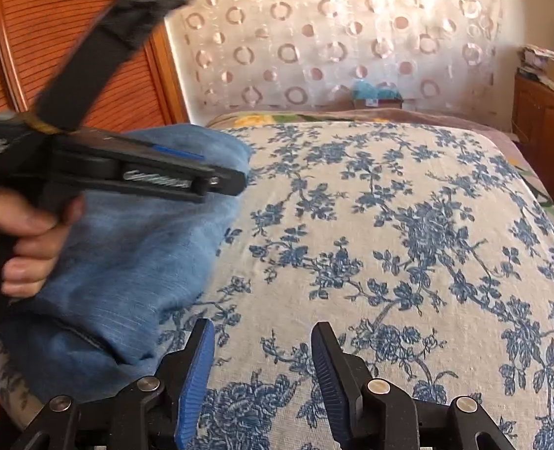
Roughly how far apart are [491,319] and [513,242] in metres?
0.088

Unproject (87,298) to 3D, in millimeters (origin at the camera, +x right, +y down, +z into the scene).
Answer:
(-105, 39, 141)

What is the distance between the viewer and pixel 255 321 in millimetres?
175

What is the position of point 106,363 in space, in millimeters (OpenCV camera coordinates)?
(-86, 69, 125)

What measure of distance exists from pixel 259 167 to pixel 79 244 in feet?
0.701

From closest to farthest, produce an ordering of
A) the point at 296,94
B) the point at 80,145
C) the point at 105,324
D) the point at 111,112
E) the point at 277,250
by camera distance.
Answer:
the point at 80,145 → the point at 105,324 → the point at 277,250 → the point at 111,112 → the point at 296,94

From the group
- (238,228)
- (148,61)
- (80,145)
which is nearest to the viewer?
(80,145)

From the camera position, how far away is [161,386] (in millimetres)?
72

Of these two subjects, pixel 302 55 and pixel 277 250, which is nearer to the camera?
pixel 277 250

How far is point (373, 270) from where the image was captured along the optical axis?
195mm

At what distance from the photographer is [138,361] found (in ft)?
0.439

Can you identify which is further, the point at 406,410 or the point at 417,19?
the point at 417,19

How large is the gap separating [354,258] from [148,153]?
0.148 meters

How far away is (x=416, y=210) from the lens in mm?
241

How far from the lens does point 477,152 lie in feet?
1.048

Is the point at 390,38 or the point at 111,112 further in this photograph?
the point at 390,38

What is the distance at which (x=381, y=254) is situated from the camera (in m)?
0.206

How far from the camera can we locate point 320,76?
1905 mm

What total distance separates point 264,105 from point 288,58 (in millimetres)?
413

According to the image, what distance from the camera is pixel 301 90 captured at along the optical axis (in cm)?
200.2

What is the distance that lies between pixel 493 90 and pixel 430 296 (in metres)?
2.155

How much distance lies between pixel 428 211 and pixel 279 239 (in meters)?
0.130

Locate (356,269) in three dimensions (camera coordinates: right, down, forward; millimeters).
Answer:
(53, 29, 197)
